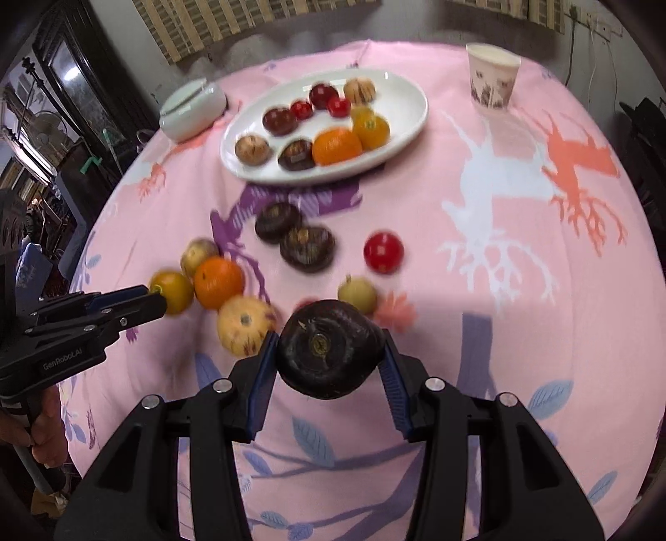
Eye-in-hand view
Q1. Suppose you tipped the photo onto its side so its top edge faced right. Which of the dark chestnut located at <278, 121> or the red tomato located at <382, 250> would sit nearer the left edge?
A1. the red tomato

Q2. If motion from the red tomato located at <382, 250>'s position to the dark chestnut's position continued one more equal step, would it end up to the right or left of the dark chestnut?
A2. left

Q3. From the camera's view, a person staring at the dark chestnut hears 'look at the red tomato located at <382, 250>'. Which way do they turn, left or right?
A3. right

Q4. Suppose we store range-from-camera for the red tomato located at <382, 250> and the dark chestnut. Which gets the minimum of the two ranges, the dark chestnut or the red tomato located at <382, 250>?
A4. the red tomato

